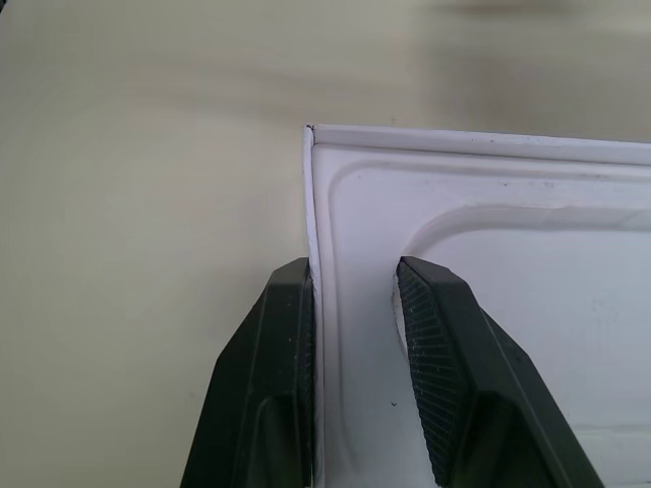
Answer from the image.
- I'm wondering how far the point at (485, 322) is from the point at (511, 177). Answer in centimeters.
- 6.5 cm
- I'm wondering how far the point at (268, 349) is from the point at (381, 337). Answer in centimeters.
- 3.6 cm
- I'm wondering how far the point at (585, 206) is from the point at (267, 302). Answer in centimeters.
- 9.7 cm
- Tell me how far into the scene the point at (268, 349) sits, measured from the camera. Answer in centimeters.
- 6.4 cm
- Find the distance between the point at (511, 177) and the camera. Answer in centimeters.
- 11.5 cm
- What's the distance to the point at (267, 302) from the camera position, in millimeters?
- 72 mm
